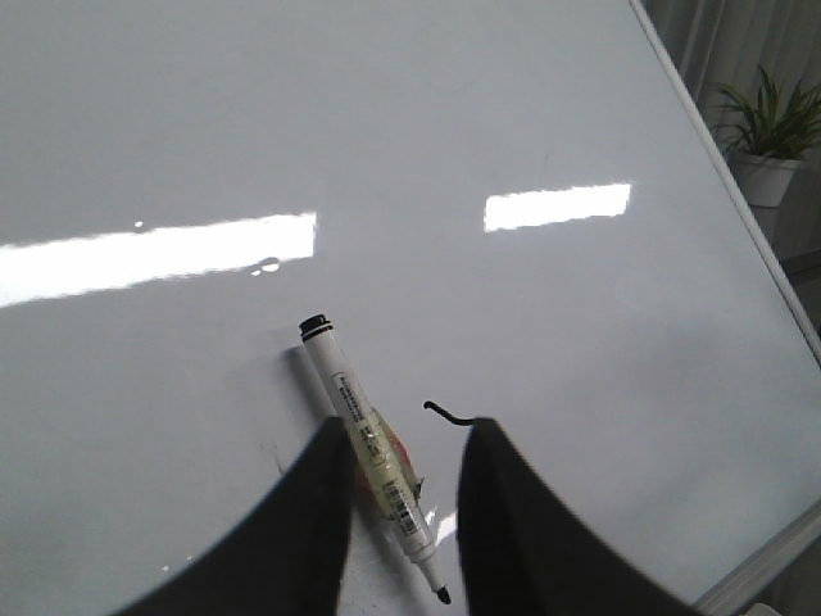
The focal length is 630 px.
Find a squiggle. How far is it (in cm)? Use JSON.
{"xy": [443, 411], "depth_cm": 32.9}
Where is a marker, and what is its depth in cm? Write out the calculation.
Position in the image: (364, 435)
Opposite edges: (362, 468), (398, 451)
Apparent span = sqrt((398 - 362)^2 + (468 - 451)^2) = 40 px
True span: about 1.8 cm
Depth = focal length * true span / apparent span = 630 * 1.8 / 40 = 28.4 cm
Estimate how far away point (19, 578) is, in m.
0.210
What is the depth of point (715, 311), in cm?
50.7
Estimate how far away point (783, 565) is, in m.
0.422
